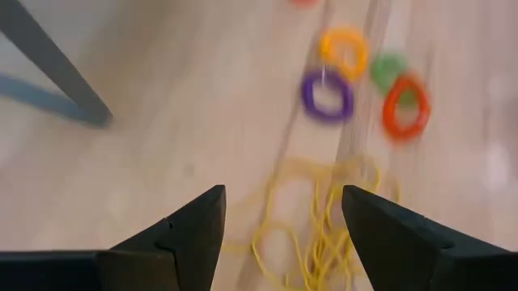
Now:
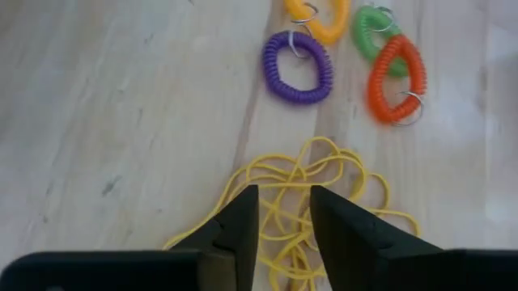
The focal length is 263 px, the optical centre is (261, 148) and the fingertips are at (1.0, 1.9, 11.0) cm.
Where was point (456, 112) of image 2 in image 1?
[460, 134]
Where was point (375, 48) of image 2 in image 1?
[390, 82]
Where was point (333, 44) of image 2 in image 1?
[356, 78]
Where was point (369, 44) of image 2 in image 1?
[385, 79]
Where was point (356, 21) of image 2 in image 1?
[375, 63]
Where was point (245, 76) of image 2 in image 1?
[287, 100]
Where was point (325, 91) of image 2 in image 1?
[350, 112]
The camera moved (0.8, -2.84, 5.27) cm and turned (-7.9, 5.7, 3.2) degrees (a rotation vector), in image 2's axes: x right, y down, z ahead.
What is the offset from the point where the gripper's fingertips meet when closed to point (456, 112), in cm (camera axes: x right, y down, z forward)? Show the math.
Match in image 1: (460, 134)
Lens distortion: small
Without the rotation = (460, 134) rotated by (7.9, -5.7, -3.2) degrees = (423, 89)
Shift in x = 423 − 456 = -33 px
Pixels from centre = 423 − 261 = 162 px
Depth = (focal length × move right − pixels from centre × move ahead) / shift = (263 × 0.8 − 162 × 5.27) / (-33) = (210.4 − 853.74) / (-33) = -643.34 / (-33) = 19.5 cm
Right of the camera ≈ 14.7 cm
Down from the camera ≈ -2.7 cm
Offset = (right, down, depth) − fingertips = (14.7, -2.7, 19.5) − (1.0, 1.9, 11.0) = (13.7, -4.6, 8.5) cm
Would the fingertips close on that exact spot? no
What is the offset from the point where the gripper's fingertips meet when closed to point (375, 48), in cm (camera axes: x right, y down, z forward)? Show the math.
Match in image 1: (390, 82)
Lens distortion: small
Without the rotation = (390, 82) rotated by (7.9, -5.7, -3.2) degrees = (359, 39)
Shift in x = 359 − 375 = -16 px
Pixels from centre = 359 − 261 = 98 px
Depth = (focal length × move right − pixels from centre × move ahead) / shift = (263 × 0.8 − 98 × 5.27) / (-16) = (210.4 − 516.46) / (-16) = -306.06 / (-16) = 19.1 cm
Right of the camera = (x − centre x) × depth / focal length = (375 − 261) × 19.1 / 263 = 8.3 cm
Down from the camera = (y − centre y) × depth / focal length = (48 − 148) × 19.1 / 263 = -7.3 cm
Offset = (right, down, depth) − fingertips = (8.3, -7.3, 19.1) − (1.0, 1.9, 11.0) = (7.3, -9.2, 8.1) cm
Would the fingertips close on that exact spot? no
